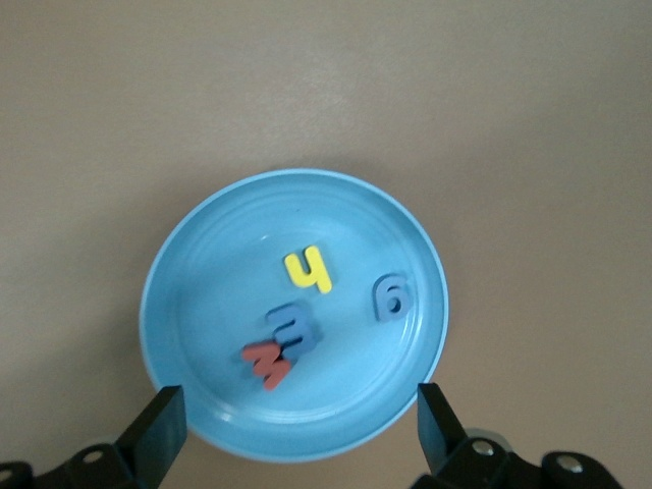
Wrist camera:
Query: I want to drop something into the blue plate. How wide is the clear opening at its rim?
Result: approx. 19.1cm
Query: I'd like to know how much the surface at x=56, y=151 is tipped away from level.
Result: approx. 0°
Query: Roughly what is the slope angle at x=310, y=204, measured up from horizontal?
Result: approx. 21°
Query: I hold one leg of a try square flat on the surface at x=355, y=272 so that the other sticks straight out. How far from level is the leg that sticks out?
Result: approx. 88°
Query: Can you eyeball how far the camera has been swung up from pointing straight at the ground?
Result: approx. 14°
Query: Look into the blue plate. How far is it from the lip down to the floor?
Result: approx. 2.4cm
